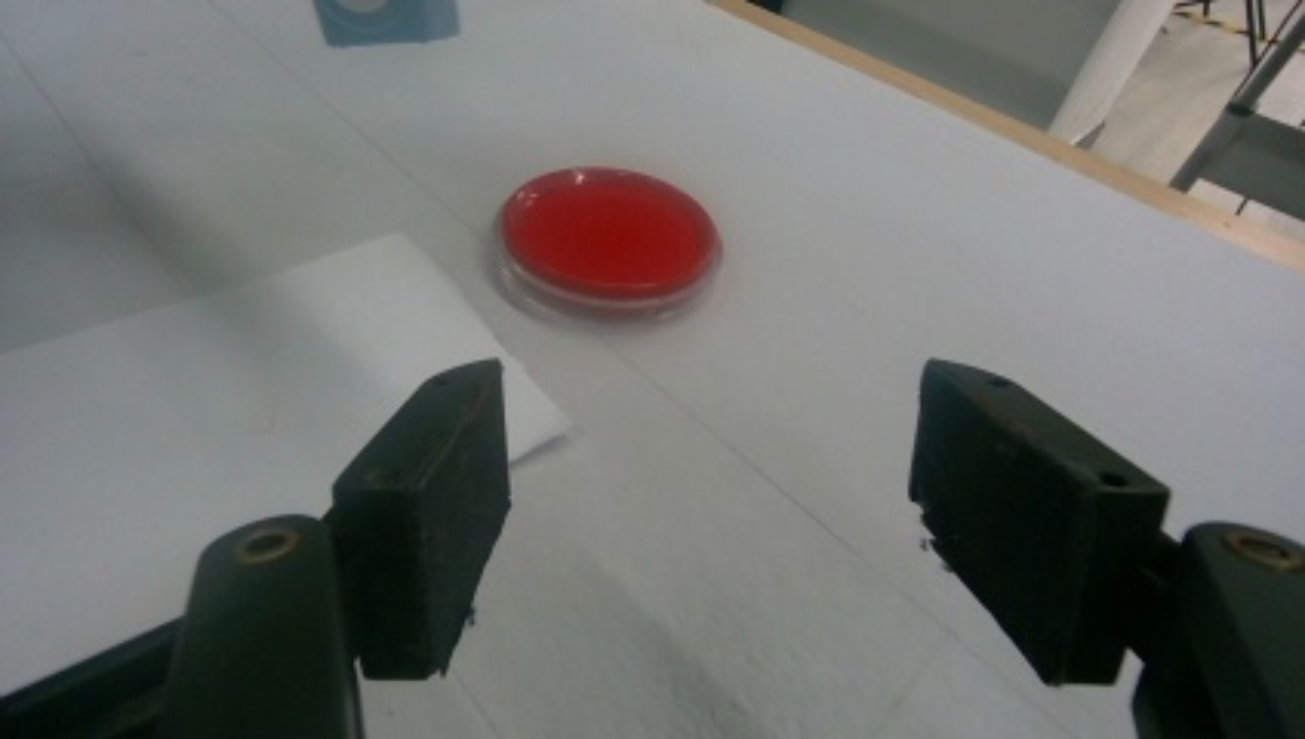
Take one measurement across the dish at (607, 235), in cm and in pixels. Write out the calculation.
Actual size ~ 7.4 cm
Edges: (503, 240), (718, 240)
Size in pixels = 718 - 503 = 215 px
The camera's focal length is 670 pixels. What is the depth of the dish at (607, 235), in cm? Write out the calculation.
Distance = focal length * actual size / size in pixels = 670 * 7.4 / 215 = 23.1 cm
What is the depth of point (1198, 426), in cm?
22.4
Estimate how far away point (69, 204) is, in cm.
22.5
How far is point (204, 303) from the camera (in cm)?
20.0
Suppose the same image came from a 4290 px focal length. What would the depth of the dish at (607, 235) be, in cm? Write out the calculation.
Distance = focal length * actual size / size in pixels = 4290 * 7.4 / 215 = 147.7 cm
